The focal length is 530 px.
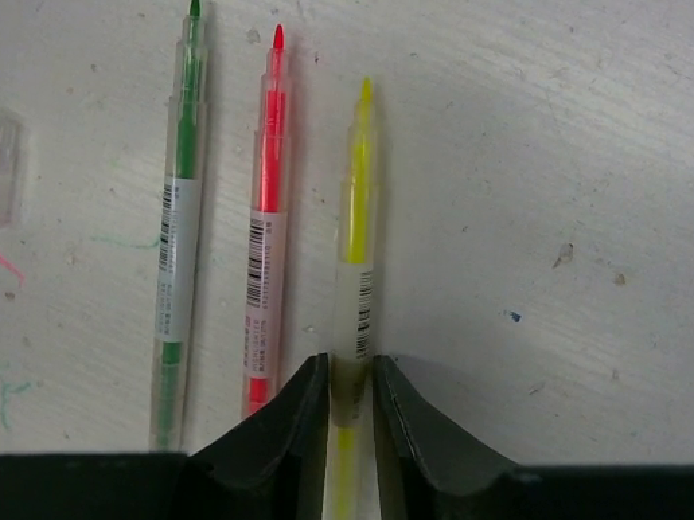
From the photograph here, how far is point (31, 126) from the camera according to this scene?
0.15 meters

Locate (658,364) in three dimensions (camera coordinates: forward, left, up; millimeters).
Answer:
(134, -80, -27)

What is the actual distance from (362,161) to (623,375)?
3.47 inches

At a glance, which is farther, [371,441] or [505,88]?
[371,441]

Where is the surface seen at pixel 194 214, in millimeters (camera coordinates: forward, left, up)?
(144, 41, 12)

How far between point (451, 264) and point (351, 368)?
1.55 inches

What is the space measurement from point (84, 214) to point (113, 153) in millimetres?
22

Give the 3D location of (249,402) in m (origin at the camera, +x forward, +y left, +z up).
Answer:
(0.155, 0.029, -0.042)

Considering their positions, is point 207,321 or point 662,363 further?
point 207,321

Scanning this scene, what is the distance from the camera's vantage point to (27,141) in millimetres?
157

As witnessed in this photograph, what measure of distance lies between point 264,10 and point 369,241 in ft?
0.21

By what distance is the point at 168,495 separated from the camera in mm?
33

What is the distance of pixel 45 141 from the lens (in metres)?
0.16

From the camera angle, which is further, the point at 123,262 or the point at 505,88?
the point at 123,262

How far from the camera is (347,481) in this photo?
157mm

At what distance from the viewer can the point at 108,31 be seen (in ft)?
0.47

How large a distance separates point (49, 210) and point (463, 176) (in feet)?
0.40

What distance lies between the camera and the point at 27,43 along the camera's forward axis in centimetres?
14.9

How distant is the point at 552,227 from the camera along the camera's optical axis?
0.13 m

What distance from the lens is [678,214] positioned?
0.12 metres
